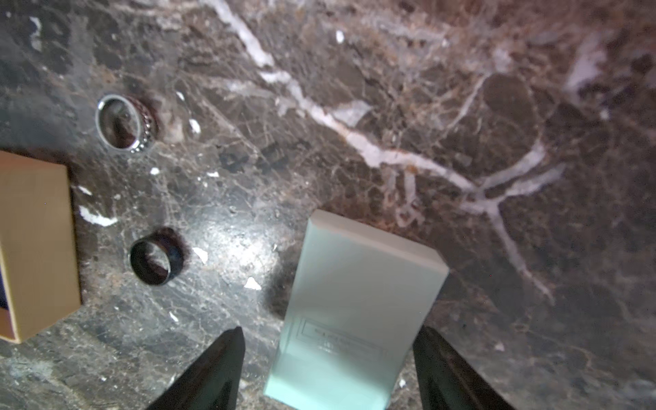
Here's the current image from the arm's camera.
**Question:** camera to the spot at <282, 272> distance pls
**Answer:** 0.10m.

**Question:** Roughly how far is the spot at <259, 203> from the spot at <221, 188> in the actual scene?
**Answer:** 0.02m.

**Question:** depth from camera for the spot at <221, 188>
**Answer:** 0.10m.

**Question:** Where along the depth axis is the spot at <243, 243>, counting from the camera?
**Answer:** 0.10m.

